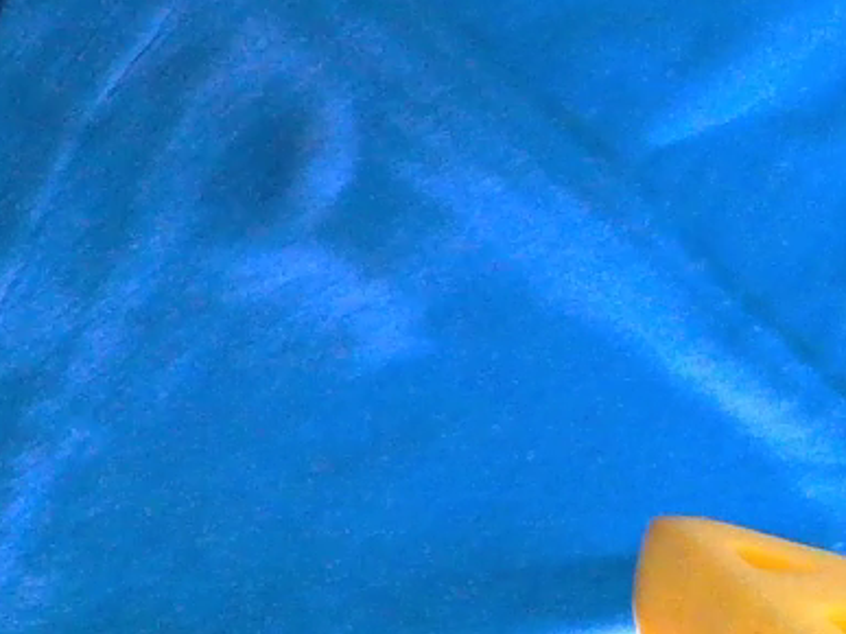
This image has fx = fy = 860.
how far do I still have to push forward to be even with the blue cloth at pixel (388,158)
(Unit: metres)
Approx. 0.072m.
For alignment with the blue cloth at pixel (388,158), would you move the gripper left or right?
Right.
